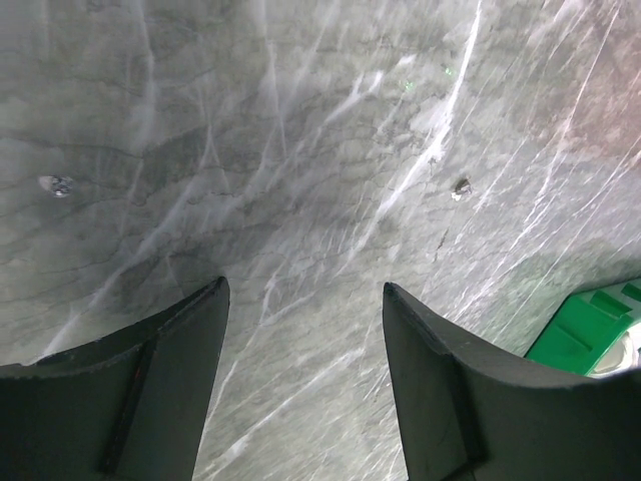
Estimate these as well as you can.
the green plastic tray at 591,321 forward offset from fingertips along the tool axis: 12.4 centimeters
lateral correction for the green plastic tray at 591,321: Right: 29.8 centimeters
